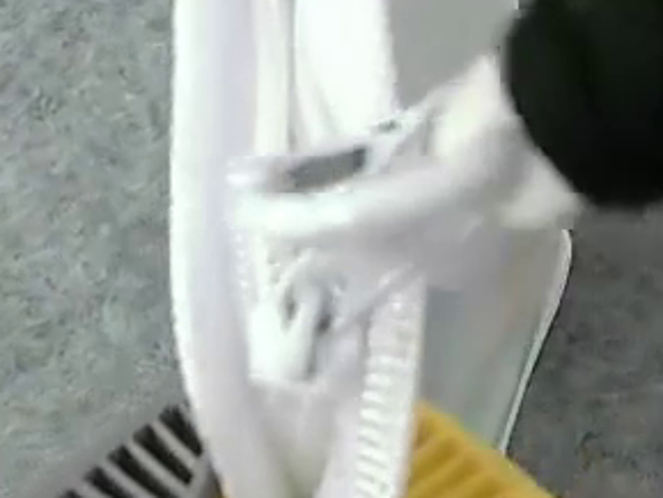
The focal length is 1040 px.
| range to point [111, 47] (inches) | 13.2 |
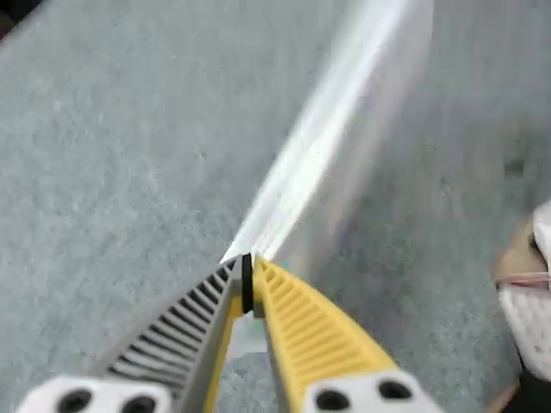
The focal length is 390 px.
| range to point [157, 362] (inches) | 3.3 |
